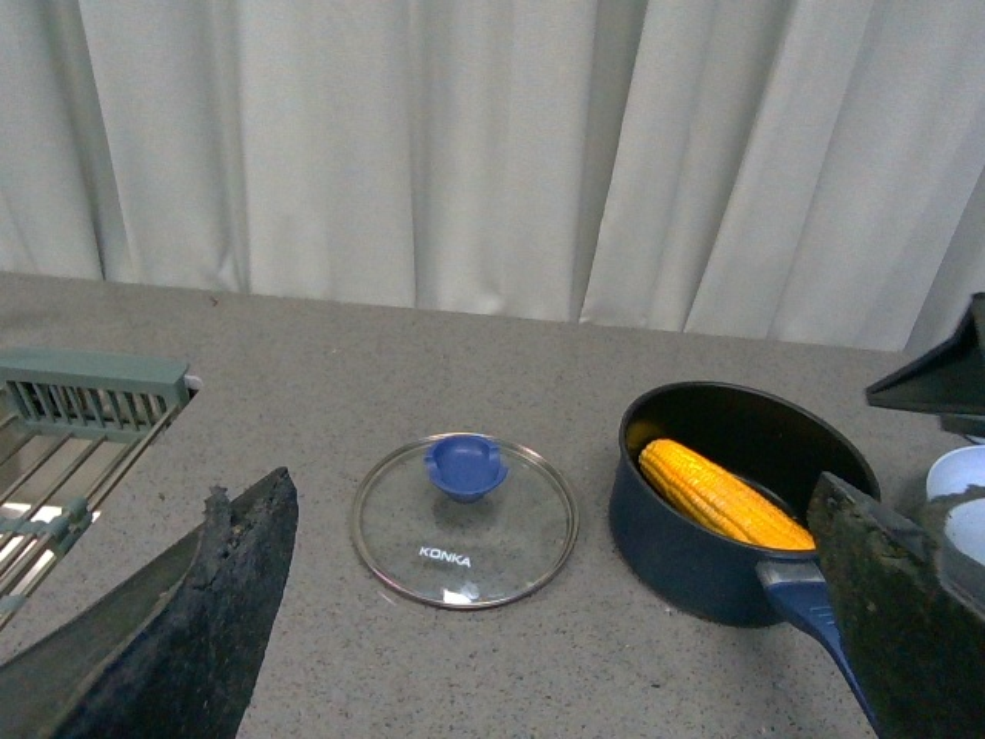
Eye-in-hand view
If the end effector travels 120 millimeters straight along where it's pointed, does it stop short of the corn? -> Yep.
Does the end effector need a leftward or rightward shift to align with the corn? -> Right.
